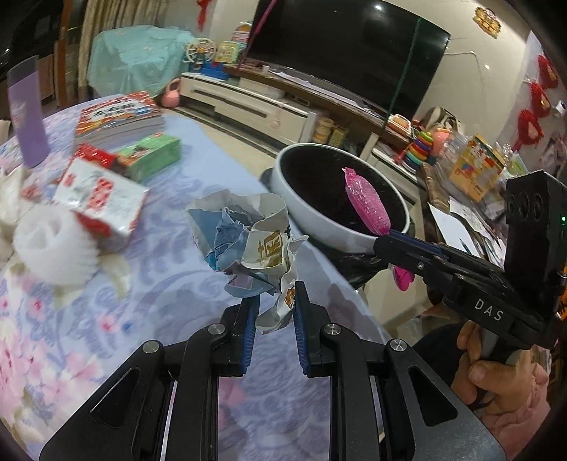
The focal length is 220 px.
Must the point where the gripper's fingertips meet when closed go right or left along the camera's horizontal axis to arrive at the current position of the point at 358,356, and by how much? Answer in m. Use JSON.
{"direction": "right", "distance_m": 0.029}

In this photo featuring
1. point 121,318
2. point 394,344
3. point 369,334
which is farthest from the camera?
point 369,334

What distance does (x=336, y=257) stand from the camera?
0.217 metres

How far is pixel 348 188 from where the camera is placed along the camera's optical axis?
0.148 metres

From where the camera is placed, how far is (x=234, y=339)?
0.246 ft

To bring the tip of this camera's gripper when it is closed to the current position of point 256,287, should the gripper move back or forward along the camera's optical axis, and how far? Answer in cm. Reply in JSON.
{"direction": "back", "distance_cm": 3.8}

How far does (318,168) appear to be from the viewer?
346mm

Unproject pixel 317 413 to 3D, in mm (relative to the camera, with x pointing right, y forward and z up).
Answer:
(33, 119, -133)

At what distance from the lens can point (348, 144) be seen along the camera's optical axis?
1.240 metres

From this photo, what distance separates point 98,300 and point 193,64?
189.7cm

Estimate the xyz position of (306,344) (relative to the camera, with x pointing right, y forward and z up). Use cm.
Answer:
(1.2, 7.1, -4.0)

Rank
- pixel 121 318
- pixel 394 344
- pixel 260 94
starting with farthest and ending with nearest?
pixel 260 94
pixel 121 318
pixel 394 344

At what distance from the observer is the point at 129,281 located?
0.480 ft

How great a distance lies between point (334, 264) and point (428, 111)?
1342 millimetres

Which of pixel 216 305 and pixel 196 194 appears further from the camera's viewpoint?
pixel 196 194

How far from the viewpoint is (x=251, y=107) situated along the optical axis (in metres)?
1.211

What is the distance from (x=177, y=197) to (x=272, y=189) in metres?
0.107

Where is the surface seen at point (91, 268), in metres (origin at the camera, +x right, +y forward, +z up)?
(-0.152, 0.135, -0.030)

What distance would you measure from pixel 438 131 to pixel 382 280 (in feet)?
2.797

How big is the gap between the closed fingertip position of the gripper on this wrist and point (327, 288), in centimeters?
7.7

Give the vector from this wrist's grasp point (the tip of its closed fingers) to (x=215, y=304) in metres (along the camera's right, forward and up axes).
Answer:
(-0.044, 0.026, -0.019)

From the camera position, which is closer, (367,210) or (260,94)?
(367,210)

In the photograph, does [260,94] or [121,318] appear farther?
[260,94]

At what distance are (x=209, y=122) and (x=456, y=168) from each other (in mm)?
1506

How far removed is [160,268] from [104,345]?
8.2cm

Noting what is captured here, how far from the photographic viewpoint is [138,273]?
0.152m

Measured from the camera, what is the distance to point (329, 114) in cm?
112.4
